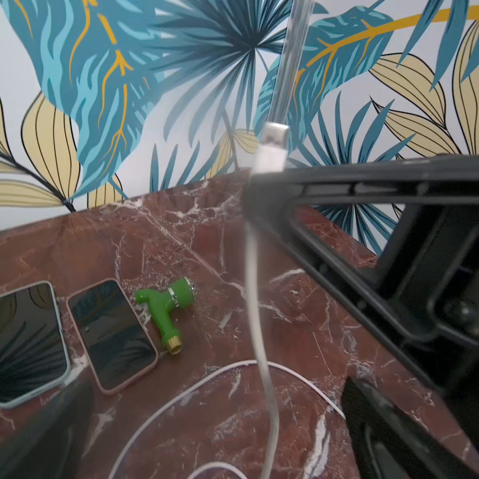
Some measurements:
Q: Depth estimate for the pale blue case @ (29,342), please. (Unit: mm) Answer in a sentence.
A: Along the camera's viewing axis, the pale blue case @ (29,342) is 332 mm out.
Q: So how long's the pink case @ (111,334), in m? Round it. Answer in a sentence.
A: At full length, the pink case @ (111,334) measures close to 0.15 m.
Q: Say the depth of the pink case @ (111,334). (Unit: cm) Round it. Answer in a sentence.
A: The z-distance from the camera to the pink case @ (111,334) is 35 cm.
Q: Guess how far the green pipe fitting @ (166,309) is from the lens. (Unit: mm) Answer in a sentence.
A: The depth of the green pipe fitting @ (166,309) is 379 mm.
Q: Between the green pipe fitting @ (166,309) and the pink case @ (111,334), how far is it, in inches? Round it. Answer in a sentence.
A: The direct distance between the pink case @ (111,334) and the green pipe fitting @ (166,309) works out to 3 in.
